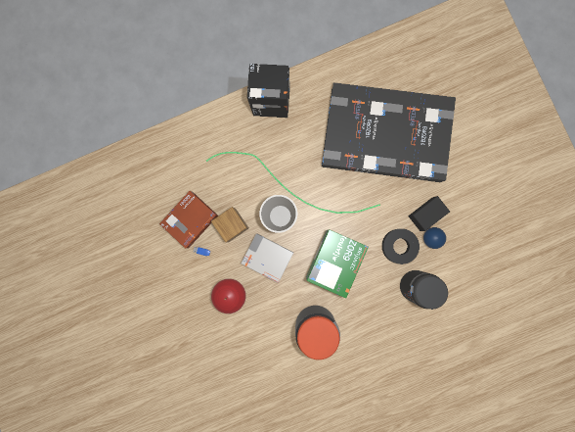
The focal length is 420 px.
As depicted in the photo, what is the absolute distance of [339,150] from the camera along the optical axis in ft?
2.741

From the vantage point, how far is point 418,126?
32.87 inches

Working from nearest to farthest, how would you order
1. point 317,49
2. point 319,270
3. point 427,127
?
1. point 319,270
2. point 427,127
3. point 317,49

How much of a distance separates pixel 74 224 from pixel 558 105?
1.642 metres

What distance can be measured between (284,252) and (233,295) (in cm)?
13.0

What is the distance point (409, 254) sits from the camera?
837mm

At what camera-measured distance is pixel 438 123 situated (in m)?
0.834

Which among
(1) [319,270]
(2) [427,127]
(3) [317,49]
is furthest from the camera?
(3) [317,49]

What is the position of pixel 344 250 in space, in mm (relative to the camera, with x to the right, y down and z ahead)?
(106, 63, 779)

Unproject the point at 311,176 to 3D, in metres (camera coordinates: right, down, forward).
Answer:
(0.049, -0.081, 0.867)

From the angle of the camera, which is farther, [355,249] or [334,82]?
[334,82]

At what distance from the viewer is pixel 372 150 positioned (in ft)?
2.737

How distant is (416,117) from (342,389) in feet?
1.844

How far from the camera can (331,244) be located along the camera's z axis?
0.780m

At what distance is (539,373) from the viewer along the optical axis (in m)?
0.840

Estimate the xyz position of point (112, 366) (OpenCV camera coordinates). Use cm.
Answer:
(-35.9, 30.9, 85.6)

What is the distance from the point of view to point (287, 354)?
85.1cm

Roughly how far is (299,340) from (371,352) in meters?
0.192

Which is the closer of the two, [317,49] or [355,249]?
[355,249]

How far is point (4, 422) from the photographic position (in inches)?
33.63

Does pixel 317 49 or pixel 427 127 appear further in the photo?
pixel 317 49

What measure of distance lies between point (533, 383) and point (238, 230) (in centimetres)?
65.5

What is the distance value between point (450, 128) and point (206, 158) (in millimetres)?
495
